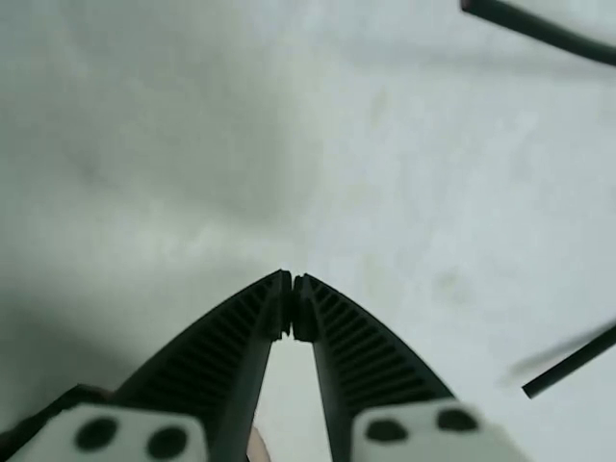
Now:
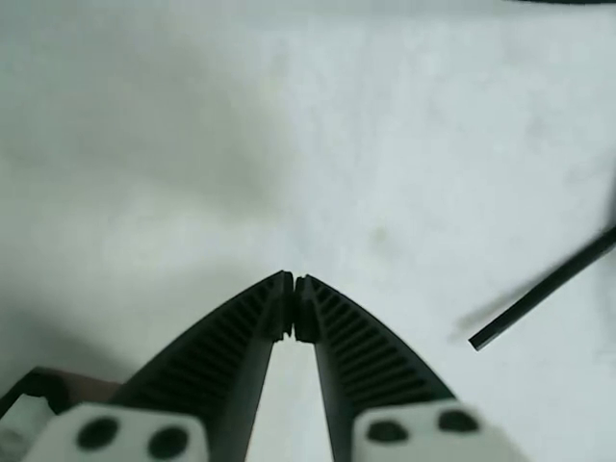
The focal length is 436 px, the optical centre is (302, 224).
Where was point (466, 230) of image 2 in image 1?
[534, 282]
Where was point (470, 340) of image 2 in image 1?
[523, 387]
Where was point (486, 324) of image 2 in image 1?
[540, 373]
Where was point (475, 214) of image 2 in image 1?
[546, 267]
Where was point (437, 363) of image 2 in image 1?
[486, 406]
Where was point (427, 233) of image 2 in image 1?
[495, 282]
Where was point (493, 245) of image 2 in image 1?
[559, 298]
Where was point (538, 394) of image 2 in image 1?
[580, 440]
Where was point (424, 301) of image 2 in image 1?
[483, 347]
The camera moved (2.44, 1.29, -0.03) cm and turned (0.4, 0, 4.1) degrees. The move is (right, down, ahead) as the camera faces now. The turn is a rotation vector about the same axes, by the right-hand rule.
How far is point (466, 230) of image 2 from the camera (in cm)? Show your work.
Same point in image 1: (534, 282)
Lens distortion: small
Corrected for the turn = (534, 282) rotated by (-0.4, 0, -4.1) degrees = (538, 268)
Shift in x = 538 - 466 = 72 px
Pixels from centre = 538 - 302 = 236 px
Depth = (focal length · move right - pixels from centre · move ahead) / shift = (436 · 2.44 - 236 · (-0.03)) / 72 = (1063.84 - (-7.08)) / 72 = 1070.92 / 72 = 14.9 cm
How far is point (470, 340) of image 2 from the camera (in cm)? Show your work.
Same point in image 1: (523, 387)
Lens distortion: small
Corrected for the turn = (523, 387) rotated by (-0.4, 0, -4.1) degrees = (535, 374)
Shift in x = 535 - 470 = 65 px
Pixels from centre = 535 - 302 = 233 px
Depth = (focal length · move right - pixels from centre · move ahead) / shift = (436 · 2.44 - 233 · (-0.03)) / 65 = (1063.84 - (-6.99)) / 65 = 1070.83 / 65 = 16.5 cm
